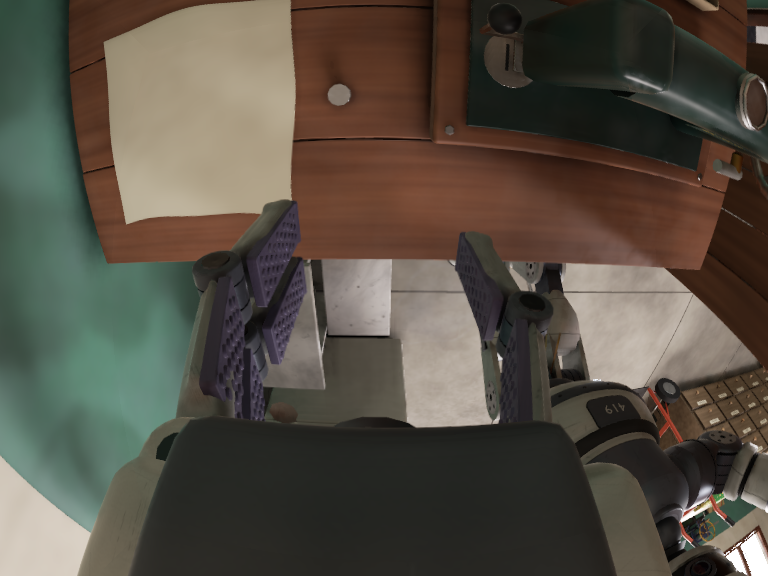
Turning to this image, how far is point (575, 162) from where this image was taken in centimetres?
33.7

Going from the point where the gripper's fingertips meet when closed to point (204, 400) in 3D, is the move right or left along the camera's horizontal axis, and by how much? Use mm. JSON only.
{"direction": "left", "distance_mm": 31}

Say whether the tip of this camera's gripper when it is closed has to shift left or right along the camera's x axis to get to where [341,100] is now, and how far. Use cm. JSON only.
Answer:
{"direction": "left", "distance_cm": 3.9}

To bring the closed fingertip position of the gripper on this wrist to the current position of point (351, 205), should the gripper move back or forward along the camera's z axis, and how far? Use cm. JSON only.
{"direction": "forward", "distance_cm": 23.4}

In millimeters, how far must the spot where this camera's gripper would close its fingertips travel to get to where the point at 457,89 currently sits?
235

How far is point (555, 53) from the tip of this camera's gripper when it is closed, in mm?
162

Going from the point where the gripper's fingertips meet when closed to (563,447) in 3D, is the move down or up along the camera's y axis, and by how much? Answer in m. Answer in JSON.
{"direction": "down", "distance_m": 0.019}

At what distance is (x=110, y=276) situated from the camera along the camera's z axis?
1.420 feet

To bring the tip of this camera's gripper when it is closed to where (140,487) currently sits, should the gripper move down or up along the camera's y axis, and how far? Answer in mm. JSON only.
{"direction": "down", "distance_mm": 35}

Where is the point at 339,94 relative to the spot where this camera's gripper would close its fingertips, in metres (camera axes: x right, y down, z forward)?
(-0.041, -0.177, 0.162)

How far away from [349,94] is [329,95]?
19mm

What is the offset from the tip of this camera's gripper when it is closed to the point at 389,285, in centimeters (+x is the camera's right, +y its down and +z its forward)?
(1.9, 0.0, 93.2)

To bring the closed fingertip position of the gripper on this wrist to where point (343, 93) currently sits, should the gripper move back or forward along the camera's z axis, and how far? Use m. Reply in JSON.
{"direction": "forward", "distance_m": 0.161}

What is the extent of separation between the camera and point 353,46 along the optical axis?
27.8cm

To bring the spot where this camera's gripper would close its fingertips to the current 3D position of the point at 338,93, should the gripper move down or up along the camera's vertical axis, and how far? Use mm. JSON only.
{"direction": "up", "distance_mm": 178}

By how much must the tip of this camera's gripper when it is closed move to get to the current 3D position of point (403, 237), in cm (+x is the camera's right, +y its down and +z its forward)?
(2.4, -4.9, 25.5)

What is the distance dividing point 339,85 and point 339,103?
1.8cm

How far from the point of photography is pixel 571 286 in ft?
4.496

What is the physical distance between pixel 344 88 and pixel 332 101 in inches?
0.68

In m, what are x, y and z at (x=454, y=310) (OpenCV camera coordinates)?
(0.294, 0.094, 1.425)
